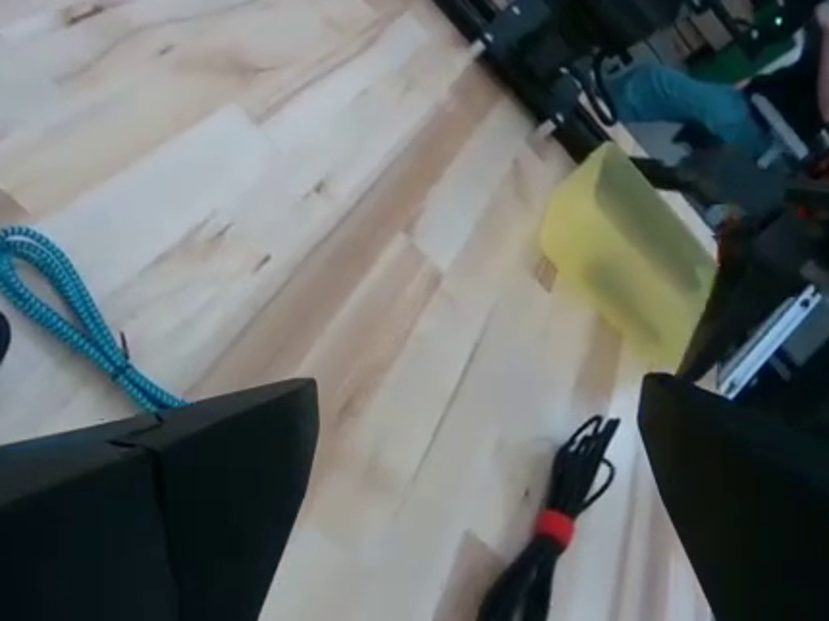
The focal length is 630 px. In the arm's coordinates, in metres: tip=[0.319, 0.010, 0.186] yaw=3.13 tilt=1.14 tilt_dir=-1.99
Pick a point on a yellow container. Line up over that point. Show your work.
Yellow container: pixel (625, 251)
Going straight down, the gripper lands at: (104, 587)
Offset right in the image ≈ 0.311 m
Offset up in the image ≈ 0.285 m
Image right, in the arm's axes = (cos(yaw), sin(yaw)) = (cos(3.13), sin(3.13)) = (-1.000, 0.012)
Image up, in the arm's axes = (-sin(yaw), cos(yaw)) = (-0.012, -1.000)
Move = offset right × image right + offset up × image up = 0.311 × (-1.000, 0.012) + 0.285 × (-0.012, -1.000) = (-0.314, -0.281) m
Target = tip + move = (0.319, 0.010) + (-0.314, -0.281) = (0.005, -0.271) m
Length of the move = √((-0.314)² + (-0.281)²) = 0.421 m
Lined up to begin with (within 0.02 m)? 0.421 ≥ 0.02, so no
